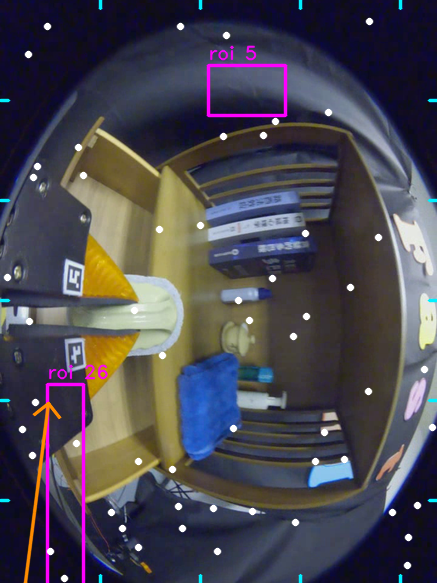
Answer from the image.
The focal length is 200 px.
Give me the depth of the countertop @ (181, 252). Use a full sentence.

In this image, the depth of the countertop @ (181, 252) is roughly 34.9 centimeters.

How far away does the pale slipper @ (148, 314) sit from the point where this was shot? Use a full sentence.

The pale slipper @ (148, 314) is at a depth of 13.5 centimeters.

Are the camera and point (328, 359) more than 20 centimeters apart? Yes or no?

Yes

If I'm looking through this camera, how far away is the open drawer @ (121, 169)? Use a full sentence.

The open drawer @ (121, 169) lies at roughly 26.1 centimeters from the camera.

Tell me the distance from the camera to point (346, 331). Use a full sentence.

Point (346, 331) lies at roughly 38.2 centimeters from the camera.

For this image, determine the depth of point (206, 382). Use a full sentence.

The depth of point (206, 382) is 29.6 centimeters.

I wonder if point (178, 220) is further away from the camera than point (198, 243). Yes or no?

No

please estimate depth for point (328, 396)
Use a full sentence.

The range from the camera to point (328, 396) is 41.5 centimeters.

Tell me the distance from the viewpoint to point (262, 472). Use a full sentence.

Seen from the camera, point (262, 472) lies at a depth of 50.2 centimeters.

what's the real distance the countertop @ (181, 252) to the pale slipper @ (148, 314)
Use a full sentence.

The countertop @ (181, 252) and the pale slipper @ (148, 314) are 23.2 centimeters apart.

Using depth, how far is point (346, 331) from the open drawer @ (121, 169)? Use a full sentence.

The distance of point (346, 331) from the open drawer @ (121, 169) is about 64.3 centimeters.

